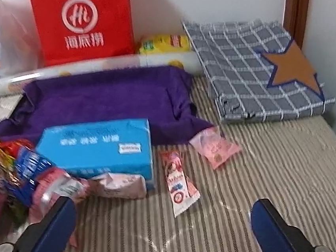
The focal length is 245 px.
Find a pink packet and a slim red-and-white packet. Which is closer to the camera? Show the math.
Pink packet: at (216, 148), depth ≈ 33.8 cm
Slim red-and-white packet: at (180, 186), depth ≈ 28.2 cm
Comparison: 28.2 < 33.8
Closer: slim red-and-white packet
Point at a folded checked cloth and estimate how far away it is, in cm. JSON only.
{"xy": [253, 71], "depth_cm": 47.8}
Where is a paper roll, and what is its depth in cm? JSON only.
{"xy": [87, 69], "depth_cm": 50.7}
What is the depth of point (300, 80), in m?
0.446
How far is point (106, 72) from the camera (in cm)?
50.6
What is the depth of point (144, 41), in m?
0.591
